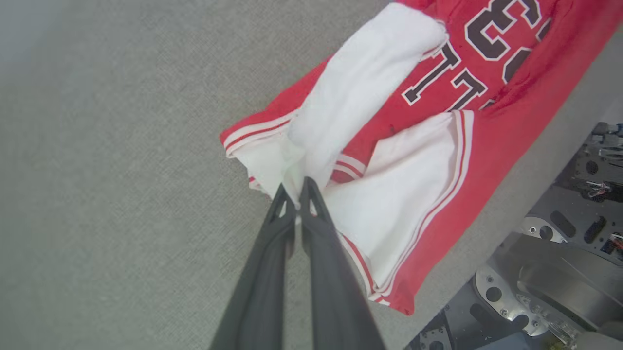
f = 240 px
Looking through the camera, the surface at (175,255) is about 20.6 centimetres away.
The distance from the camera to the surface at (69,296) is 21.1 centimetres.
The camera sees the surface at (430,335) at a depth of 40.5 centimetres.
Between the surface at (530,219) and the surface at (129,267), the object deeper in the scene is the surface at (530,219).
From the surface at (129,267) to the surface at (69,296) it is 7.4 centimetres.
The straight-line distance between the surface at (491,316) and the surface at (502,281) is 7.3 centimetres.
